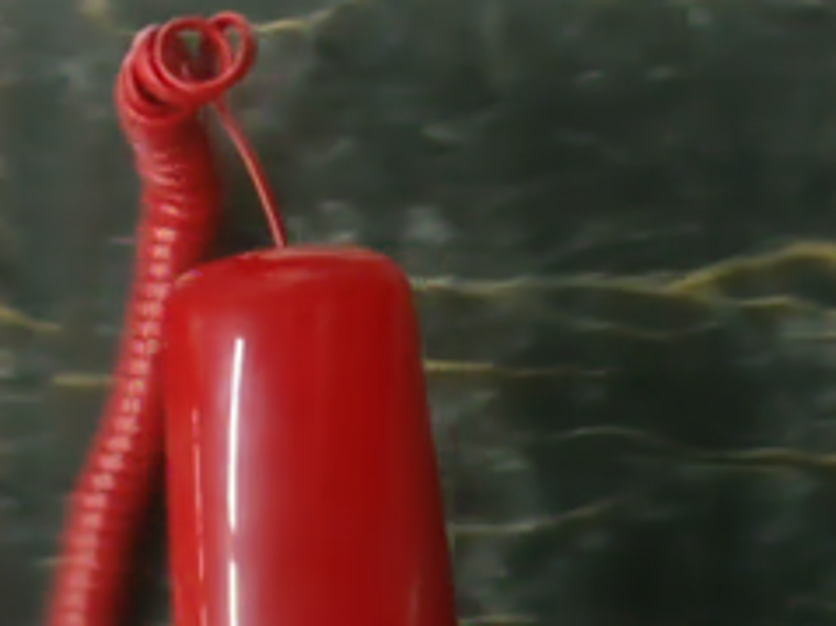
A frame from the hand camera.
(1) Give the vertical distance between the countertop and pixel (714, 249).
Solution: It's 0.0 cm up.
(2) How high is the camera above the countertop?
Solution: The camera is at 35.4 cm.
